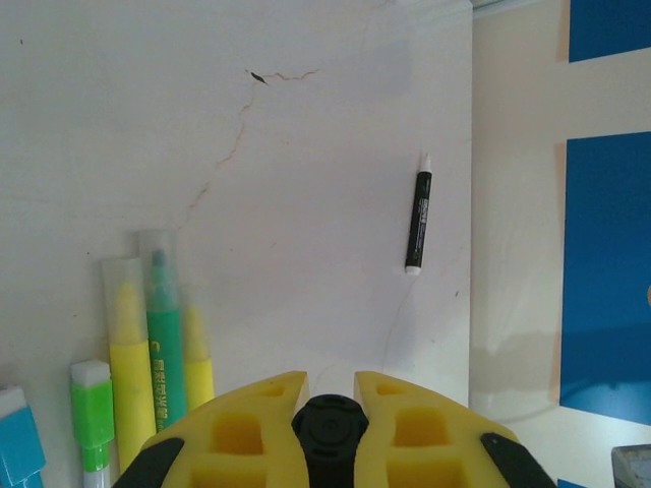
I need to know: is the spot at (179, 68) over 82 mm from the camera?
yes
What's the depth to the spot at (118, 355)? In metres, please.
approx. 0.162 m
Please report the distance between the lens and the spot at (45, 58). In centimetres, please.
approx. 14.6 cm
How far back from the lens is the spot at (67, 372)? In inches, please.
approx. 6.1 in
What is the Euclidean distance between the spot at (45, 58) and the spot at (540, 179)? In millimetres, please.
approx. 637 mm
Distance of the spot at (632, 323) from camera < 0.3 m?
no
